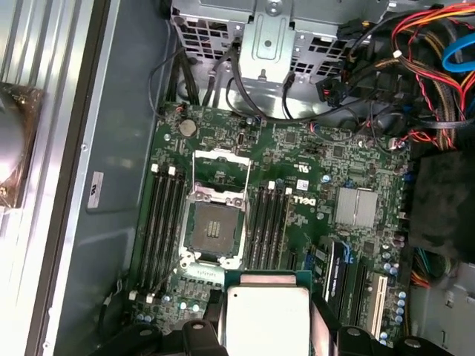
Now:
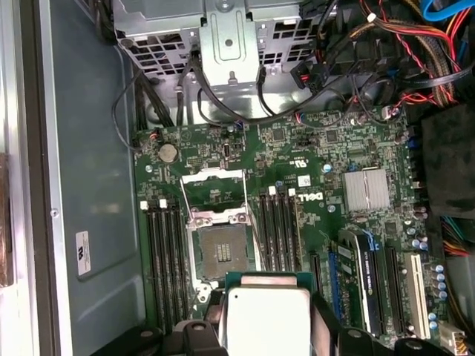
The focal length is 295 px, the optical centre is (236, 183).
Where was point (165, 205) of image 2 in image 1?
[173, 173]
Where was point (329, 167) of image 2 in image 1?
[328, 178]
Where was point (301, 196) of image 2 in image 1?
[296, 198]
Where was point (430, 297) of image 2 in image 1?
[386, 318]
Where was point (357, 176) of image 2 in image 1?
[351, 193]
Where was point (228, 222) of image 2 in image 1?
[225, 203]
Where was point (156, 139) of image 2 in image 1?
[181, 112]
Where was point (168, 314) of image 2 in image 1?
[149, 270]
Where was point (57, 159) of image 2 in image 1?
[98, 103]
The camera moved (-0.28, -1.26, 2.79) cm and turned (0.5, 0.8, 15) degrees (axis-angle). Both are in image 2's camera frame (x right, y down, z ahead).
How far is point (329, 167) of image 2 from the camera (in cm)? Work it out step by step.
Same point in image 1: (328, 178)
Lens distortion: small
Corrected for the turn = (328, 178) rotated by (-0.5, -0.8, -15) degrees = (319, 158)
Disparity in x = 319 - 329 = -10 px
Pixels from centre = 319 - 236 = 83 px
Depth = (focal length × move right - pixels from centre × move ahead) / disparity = (295 × (-0.28) - 83 × 2.79) / (-10) = (-82.6 - 231.57) / (-10) = -314.17 / (-10) = 31.4 cm
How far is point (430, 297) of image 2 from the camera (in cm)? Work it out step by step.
Same point in image 1: (386, 318)
Lens distortion: small
Corrected for the turn = (386, 318) rotated by (-0.5, -0.8, -15) degrees = (411, 277)
Disparity in y = 277 - 297 = -20 px
Pixels from centre = 277 - 183 = 94 px
Depth = (focal length × move down - pixels from centre × move ahead) / disparity = (295 × (-1.26) - 94 × 2.79) / (-20) = (-371.7 - 262.26) / (-20) = -633.96 / (-20) = 31.7 cm
